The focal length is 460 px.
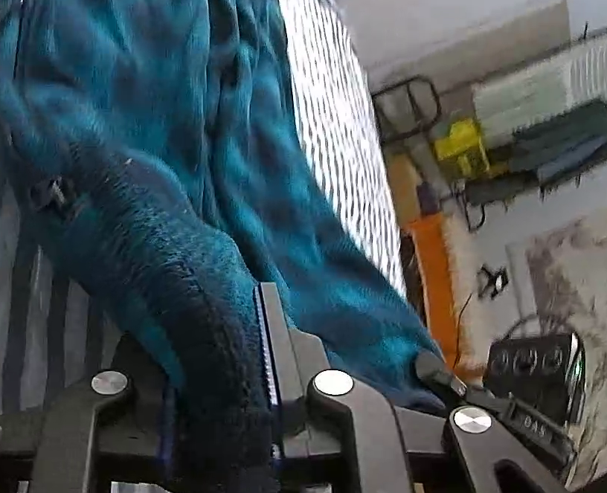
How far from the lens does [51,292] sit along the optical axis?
19.1 cm

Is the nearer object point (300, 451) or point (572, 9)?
point (300, 451)

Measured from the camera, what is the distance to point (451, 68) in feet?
8.66

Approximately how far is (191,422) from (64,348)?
0.14 m

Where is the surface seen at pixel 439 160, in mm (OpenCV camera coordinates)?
(842, -495, 2694)

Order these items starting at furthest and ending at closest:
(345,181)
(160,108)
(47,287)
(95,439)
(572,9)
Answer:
(572,9) > (345,181) > (160,108) > (47,287) > (95,439)

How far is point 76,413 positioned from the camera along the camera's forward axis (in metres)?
0.07

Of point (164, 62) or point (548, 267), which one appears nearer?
point (164, 62)

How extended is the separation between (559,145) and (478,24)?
34.15 inches

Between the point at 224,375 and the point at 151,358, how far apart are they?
0.02 meters

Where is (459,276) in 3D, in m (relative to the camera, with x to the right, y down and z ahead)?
(0.710, 0.151, 2.002)

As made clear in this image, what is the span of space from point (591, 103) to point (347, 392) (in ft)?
9.91

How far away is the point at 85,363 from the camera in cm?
19.9

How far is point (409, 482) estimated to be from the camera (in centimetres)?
6.2

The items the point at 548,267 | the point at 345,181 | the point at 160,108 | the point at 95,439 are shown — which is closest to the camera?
the point at 95,439

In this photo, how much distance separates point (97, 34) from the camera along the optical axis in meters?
0.21

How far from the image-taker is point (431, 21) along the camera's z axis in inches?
89.88

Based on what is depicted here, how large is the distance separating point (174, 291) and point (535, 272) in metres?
4.10

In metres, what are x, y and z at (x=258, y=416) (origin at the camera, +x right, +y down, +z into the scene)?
(-0.007, 0.031, 0.080)

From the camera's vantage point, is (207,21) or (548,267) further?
(548,267)

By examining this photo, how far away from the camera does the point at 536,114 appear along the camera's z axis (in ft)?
7.98

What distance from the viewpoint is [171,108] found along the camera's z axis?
0.25 m

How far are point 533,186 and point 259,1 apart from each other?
2.91m
